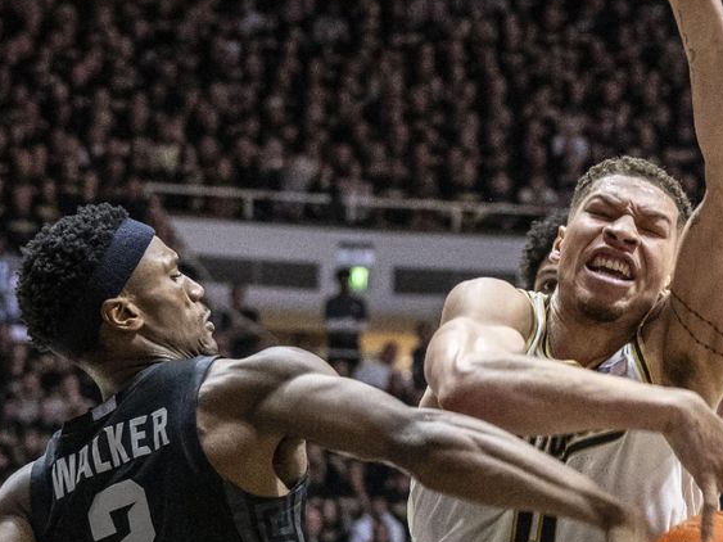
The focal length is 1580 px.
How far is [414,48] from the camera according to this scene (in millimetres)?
18118

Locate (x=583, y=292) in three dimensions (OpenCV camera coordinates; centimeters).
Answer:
(50, 5, 354)

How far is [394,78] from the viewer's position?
17304mm

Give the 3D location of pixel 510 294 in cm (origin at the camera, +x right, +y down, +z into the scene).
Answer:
(34, 5, 363)

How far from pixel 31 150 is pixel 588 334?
444 inches

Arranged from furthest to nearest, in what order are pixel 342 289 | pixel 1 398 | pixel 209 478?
pixel 342 289 → pixel 1 398 → pixel 209 478

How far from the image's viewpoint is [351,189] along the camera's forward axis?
15995mm

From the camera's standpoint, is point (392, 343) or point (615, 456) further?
point (392, 343)

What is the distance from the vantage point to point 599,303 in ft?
11.6

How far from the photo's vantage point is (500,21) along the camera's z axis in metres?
19.2

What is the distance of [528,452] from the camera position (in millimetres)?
2660

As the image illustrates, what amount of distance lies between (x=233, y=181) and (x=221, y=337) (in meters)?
3.23

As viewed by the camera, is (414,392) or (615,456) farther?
(414,392)

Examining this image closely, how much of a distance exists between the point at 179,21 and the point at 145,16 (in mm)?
374

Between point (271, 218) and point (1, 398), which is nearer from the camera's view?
point (1, 398)

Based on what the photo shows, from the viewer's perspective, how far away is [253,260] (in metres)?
16.3

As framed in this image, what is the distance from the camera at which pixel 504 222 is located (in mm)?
16352

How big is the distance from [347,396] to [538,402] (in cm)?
45

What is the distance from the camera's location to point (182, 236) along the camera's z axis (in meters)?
15.7

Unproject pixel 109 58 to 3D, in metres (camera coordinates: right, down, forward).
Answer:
(-2.60, -2.20, 16.33)

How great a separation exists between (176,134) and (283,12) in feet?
11.1

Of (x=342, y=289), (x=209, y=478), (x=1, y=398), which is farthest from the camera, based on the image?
(x=342, y=289)

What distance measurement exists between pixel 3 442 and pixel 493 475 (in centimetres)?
901
